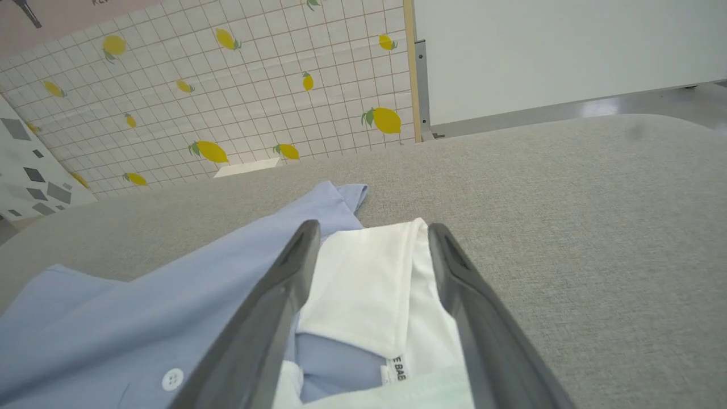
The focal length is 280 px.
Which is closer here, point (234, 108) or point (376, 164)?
point (376, 164)

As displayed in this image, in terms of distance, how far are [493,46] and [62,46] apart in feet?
4.268

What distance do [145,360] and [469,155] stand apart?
35.7 cm

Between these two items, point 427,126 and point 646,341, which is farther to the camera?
point 427,126

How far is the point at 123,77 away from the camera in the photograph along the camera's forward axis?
2.602ft

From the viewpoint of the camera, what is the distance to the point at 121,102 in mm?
841

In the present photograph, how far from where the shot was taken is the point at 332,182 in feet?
1.126

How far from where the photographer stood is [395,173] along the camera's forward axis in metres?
0.332

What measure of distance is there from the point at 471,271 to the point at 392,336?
95mm

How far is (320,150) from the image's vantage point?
94.0 cm

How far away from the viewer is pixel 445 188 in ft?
0.947

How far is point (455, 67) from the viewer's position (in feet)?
3.154

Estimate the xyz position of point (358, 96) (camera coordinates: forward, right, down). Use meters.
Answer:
(0.834, -0.015, -0.318)

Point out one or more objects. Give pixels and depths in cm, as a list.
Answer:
- lemon-patterned wall (227,85): 81.4 cm
- collar (363,273): 19.2 cm

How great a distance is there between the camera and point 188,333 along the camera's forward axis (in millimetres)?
195

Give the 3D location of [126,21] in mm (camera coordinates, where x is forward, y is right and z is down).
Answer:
(705, -627, -479)

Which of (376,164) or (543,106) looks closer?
(376,164)

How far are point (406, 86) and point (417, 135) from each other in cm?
15.8
